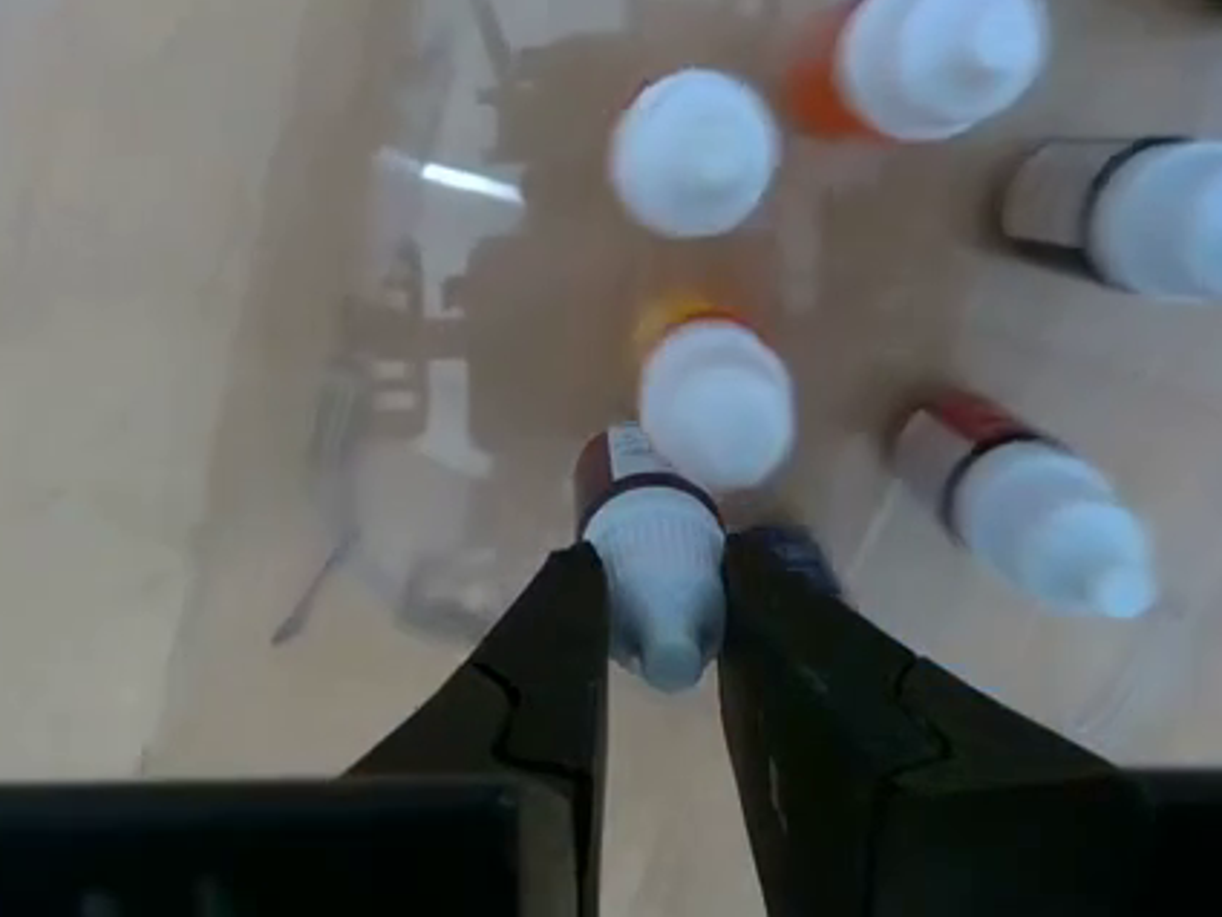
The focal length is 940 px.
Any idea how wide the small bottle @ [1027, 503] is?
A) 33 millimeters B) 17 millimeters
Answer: B)
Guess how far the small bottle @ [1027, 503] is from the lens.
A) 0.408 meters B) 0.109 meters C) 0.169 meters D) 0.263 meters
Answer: B)
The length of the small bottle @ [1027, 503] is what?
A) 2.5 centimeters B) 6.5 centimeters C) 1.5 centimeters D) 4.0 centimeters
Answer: D)
